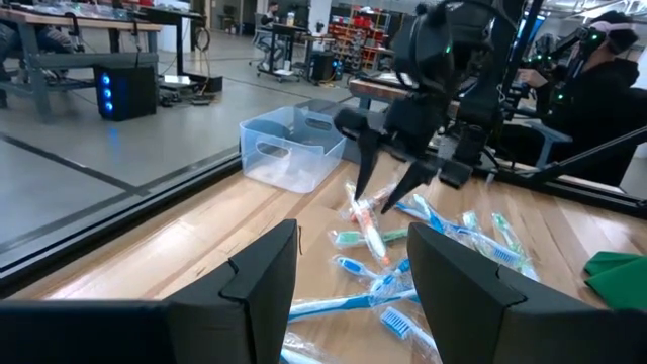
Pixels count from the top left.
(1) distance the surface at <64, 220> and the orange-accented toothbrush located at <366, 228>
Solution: 188.7 centimetres
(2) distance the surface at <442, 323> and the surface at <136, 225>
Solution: 38.2 centimetres
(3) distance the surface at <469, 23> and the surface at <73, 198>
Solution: 220.9 centimetres
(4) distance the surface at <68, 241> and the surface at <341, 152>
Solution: 43.2 centimetres
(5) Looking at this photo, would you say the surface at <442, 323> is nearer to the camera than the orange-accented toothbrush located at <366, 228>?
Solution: Yes
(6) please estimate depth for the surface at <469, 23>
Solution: 42.0 centimetres
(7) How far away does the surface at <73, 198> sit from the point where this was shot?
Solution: 187.1 centimetres
